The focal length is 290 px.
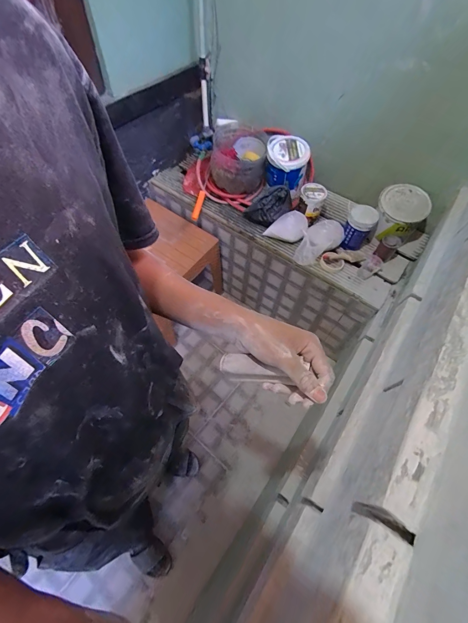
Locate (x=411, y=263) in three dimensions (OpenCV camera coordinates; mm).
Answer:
(735, -197, 1217)

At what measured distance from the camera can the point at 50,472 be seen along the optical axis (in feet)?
0.888

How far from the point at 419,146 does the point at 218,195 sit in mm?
806

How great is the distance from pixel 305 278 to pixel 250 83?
930mm

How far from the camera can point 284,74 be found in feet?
4.010

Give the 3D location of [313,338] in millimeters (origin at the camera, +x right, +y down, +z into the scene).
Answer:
(94, 32, 350)

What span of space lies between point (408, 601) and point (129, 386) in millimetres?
341

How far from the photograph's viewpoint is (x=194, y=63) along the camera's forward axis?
1.196 meters

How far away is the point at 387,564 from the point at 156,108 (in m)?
1.655

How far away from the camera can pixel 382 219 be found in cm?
112.7

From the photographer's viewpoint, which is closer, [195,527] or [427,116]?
[427,116]

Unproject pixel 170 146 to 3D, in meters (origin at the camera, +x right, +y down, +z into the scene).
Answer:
(-0.303, -0.786, 1.400)

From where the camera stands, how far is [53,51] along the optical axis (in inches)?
7.87

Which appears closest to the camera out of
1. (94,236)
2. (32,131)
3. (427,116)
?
(32,131)

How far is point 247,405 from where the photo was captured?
1.427m

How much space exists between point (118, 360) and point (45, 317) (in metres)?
0.094

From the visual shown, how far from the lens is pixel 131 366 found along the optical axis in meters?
0.312

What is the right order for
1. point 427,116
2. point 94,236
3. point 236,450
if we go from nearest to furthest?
point 94,236, point 427,116, point 236,450

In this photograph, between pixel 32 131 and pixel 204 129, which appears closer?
pixel 32 131

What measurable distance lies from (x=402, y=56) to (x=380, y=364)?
945 mm

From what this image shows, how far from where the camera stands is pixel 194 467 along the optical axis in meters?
1.279

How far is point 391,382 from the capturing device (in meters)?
0.656

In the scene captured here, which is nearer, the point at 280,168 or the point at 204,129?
the point at 280,168
